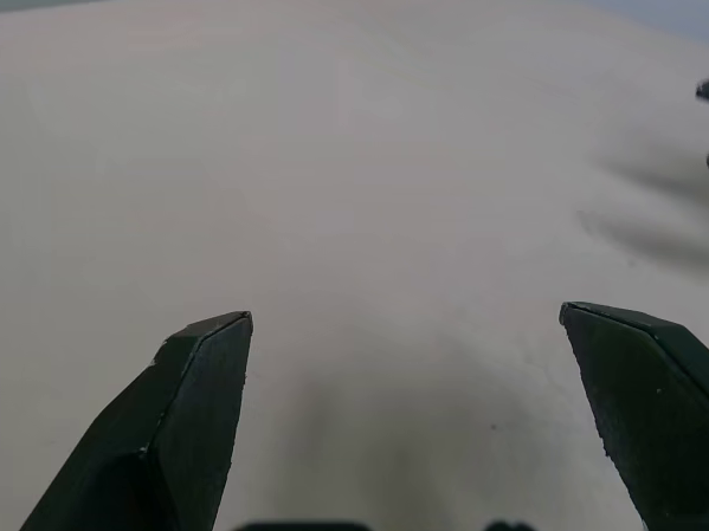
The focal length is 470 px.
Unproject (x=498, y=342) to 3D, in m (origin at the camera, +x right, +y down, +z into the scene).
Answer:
(0.063, 0.034, 0.204)

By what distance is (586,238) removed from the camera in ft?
0.86

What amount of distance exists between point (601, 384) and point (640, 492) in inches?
0.76

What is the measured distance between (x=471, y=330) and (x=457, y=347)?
0.01 m

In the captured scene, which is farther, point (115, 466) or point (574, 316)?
point (574, 316)

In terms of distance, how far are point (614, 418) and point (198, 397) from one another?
0.07 metres

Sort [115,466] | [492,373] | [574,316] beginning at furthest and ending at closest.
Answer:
[492,373], [574,316], [115,466]

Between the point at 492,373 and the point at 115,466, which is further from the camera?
the point at 492,373

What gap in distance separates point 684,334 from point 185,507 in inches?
3.20

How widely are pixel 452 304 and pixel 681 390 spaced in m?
0.15

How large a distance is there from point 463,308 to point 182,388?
170 millimetres

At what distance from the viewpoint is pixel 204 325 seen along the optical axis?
0.307 ft

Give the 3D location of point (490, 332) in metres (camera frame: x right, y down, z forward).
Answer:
(0.061, 0.030, 0.208)

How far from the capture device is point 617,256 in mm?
253

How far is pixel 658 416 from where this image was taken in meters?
0.07

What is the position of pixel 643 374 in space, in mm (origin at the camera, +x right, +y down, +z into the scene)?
(47, 18, 75)

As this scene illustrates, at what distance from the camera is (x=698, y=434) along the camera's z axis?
0.06 meters

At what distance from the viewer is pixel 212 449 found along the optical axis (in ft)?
0.25

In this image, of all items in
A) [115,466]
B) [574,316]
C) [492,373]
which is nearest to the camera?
[115,466]

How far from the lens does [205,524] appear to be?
0.07 metres

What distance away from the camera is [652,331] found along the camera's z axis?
0.250 feet

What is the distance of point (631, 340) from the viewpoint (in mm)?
79
